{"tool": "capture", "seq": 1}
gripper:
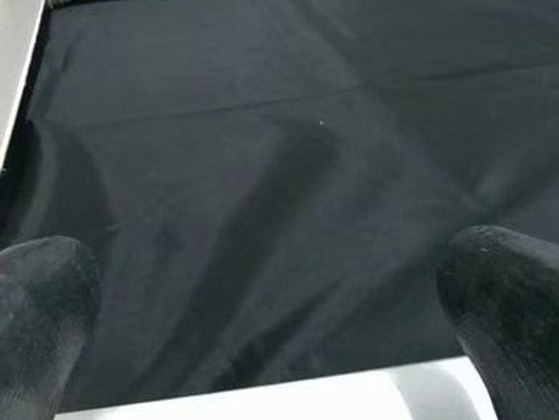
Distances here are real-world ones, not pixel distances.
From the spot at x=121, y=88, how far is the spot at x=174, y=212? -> approx. 14.7 cm
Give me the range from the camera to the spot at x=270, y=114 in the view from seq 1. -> approx. 32.9 cm
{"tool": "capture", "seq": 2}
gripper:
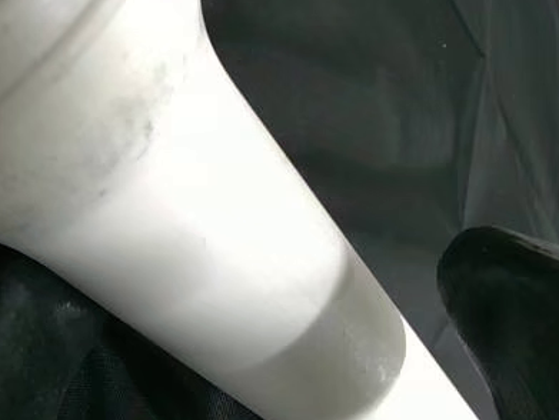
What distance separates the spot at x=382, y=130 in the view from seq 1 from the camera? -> approx. 30.7 cm
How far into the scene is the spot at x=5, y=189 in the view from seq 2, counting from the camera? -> approx. 5.8 cm
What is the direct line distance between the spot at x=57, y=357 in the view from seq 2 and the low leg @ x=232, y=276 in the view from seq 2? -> approx. 2.5 cm
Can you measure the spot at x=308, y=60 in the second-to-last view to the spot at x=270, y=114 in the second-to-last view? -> approx. 8.3 cm
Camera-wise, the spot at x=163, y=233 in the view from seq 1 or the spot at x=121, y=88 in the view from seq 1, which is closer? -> the spot at x=163, y=233 in the view from seq 1
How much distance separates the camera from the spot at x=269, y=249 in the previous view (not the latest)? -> approx. 22.5 cm
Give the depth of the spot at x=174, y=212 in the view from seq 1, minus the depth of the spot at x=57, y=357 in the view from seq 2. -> 17.9 cm
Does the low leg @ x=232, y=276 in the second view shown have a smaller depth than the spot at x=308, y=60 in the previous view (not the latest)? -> yes
